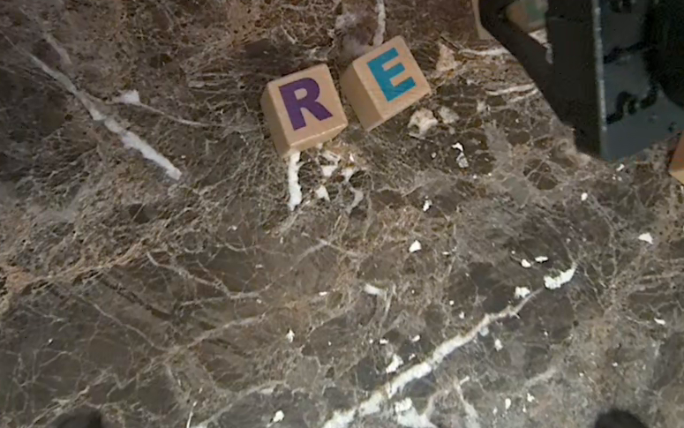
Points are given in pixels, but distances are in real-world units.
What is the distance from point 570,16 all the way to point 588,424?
20.6 centimetres

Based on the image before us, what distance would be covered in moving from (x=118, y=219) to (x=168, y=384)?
0.069 m

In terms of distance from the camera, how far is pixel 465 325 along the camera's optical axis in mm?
301

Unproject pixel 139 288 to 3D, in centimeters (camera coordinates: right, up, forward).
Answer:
(-8.8, -2.8, 26.7)

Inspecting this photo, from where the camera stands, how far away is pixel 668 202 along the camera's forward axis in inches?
13.24

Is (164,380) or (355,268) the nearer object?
(164,380)

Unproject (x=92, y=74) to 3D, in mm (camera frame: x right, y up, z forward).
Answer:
(-116, 61, 267)

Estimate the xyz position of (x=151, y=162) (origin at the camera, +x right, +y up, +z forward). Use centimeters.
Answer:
(-8.7, 2.4, 27.1)

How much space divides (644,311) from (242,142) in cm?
22.6

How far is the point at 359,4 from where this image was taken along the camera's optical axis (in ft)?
0.991

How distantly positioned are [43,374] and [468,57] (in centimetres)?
24.3

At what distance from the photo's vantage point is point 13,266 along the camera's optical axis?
0.255 m

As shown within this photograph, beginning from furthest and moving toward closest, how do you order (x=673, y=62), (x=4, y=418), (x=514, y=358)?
(x=514, y=358) → (x=4, y=418) → (x=673, y=62)

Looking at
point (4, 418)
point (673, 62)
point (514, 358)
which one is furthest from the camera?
point (514, 358)

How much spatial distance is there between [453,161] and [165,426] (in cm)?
17.4

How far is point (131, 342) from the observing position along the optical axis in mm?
265

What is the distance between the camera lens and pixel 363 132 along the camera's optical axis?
29.7 cm

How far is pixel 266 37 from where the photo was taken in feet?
0.946

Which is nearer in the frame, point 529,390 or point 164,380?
point 164,380

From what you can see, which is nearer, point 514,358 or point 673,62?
point 673,62

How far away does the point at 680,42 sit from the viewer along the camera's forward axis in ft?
0.579

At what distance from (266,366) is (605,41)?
188 mm

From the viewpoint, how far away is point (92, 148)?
10.45 inches
